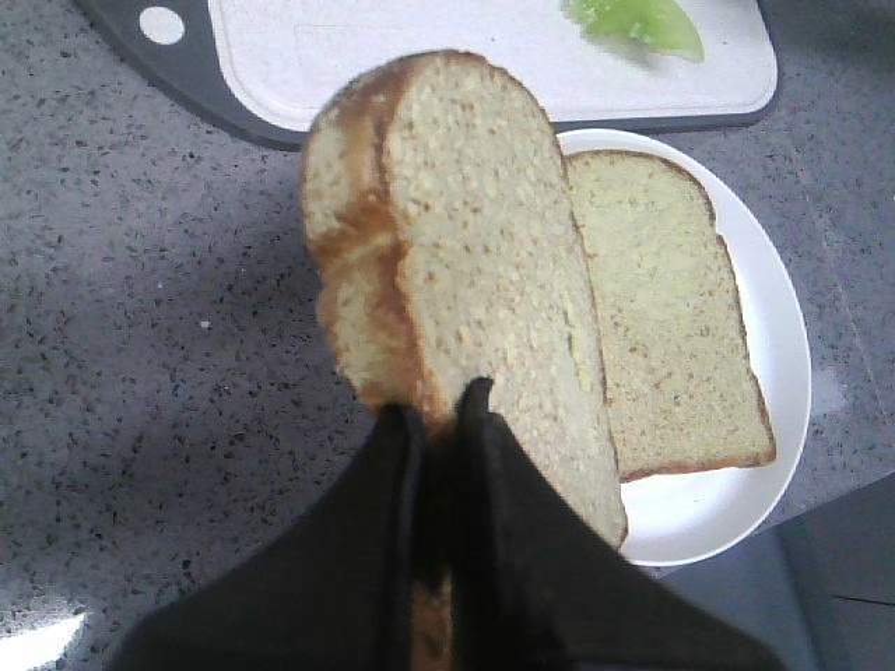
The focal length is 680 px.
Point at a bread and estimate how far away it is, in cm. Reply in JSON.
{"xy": [688, 411], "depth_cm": 28.5}
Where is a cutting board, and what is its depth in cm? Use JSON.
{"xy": [256, 66], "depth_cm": 26.6}
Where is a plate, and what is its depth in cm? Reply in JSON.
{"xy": [685, 517], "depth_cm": 28.3}
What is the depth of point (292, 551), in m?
0.073
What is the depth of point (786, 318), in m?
0.325
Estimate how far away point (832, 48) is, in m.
0.424
